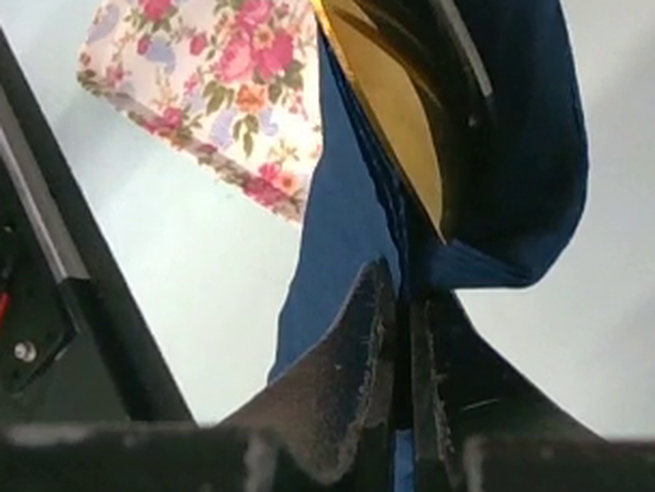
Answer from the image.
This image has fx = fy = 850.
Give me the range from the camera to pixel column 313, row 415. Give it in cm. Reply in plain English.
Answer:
The camera is separated from pixel column 313, row 415 by 8.5cm.
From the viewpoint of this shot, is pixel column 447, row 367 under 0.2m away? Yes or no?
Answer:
Yes
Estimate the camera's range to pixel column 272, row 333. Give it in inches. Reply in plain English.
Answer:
The distance between the lens and pixel column 272, row 333 is 19.6in.
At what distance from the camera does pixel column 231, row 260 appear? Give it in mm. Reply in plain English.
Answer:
Pixel column 231, row 260 has a depth from the camera of 525mm.
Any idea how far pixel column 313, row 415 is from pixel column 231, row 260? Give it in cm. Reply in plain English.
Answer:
The direct distance between pixel column 313, row 415 and pixel column 231, row 260 works out to 44.4cm.
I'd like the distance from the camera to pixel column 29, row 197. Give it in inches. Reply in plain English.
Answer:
The z-distance from the camera to pixel column 29, row 197 is 25.0in.
